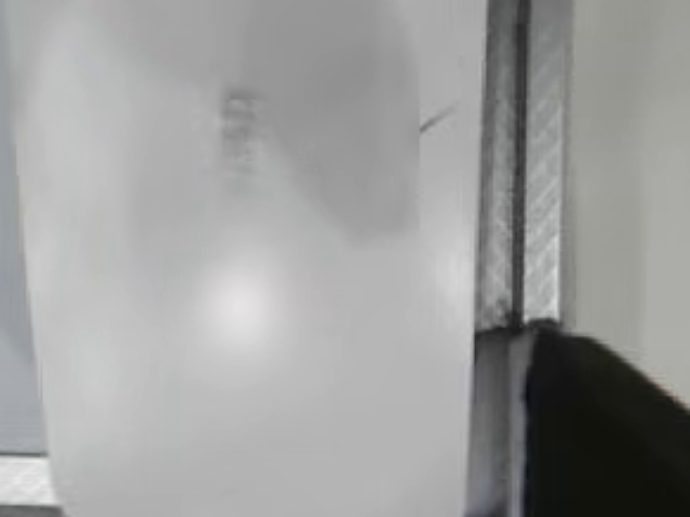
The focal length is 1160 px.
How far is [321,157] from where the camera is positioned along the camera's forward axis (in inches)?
5.81

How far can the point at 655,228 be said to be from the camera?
0.640ft

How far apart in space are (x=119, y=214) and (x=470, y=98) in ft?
0.156

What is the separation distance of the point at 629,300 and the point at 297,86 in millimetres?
81

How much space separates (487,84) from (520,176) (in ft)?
0.051

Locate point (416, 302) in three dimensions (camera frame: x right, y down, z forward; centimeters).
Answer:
(0.9, 0.6, 15.6)

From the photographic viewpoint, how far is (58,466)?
170 mm

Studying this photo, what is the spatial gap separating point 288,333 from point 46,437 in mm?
41

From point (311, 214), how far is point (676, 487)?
69 millimetres

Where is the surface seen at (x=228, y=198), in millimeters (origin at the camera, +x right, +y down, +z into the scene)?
(-15, -8, 150)

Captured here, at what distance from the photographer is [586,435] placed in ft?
0.334

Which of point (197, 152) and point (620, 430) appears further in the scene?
point (197, 152)

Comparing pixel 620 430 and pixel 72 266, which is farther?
pixel 72 266

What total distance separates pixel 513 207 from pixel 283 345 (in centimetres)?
4.5

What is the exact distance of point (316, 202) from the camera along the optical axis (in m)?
0.150

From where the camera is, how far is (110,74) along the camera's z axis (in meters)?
0.145

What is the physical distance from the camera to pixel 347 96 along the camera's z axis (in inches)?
5.70

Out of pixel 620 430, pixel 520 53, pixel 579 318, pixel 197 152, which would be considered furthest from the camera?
pixel 579 318

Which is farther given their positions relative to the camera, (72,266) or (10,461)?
(10,461)

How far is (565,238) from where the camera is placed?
0.612 feet

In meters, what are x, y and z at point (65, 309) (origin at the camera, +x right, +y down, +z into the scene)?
(-0.038, 0.007, 0.157)

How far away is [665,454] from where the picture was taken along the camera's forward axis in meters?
0.095

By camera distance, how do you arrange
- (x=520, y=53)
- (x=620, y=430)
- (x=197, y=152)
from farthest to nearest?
(x=520, y=53) → (x=197, y=152) → (x=620, y=430)
